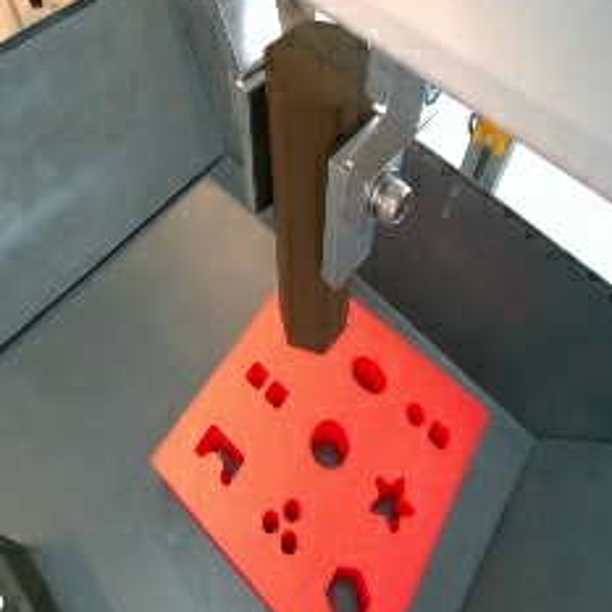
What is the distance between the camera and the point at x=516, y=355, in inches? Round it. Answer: 17 inches or so.
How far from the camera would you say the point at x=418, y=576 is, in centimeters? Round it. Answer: It's roughly 34 centimeters from the lens.
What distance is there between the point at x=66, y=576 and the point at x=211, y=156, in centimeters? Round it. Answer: It's about 42 centimeters.
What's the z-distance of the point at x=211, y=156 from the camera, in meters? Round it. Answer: It's 0.59 meters away.
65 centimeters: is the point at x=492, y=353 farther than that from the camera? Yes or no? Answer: No
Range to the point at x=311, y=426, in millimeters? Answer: Roughly 391 millimeters from the viewpoint.
